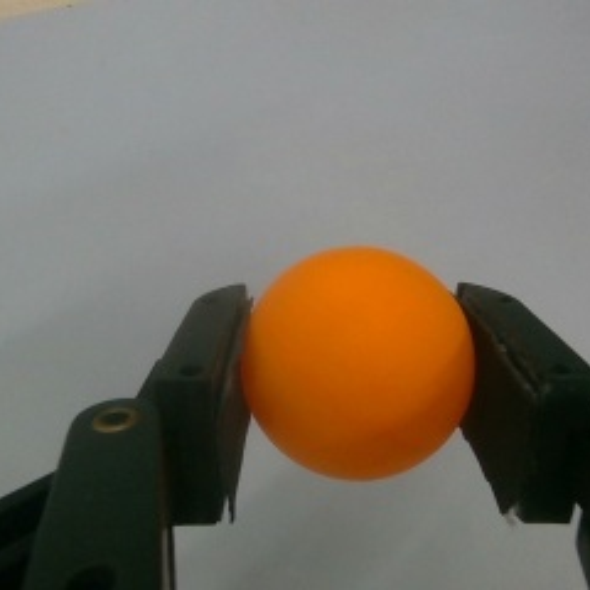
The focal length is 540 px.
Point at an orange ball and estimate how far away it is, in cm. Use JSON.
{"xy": [360, 342], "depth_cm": 6.8}
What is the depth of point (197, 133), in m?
0.24
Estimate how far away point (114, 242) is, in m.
0.21
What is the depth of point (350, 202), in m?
0.24
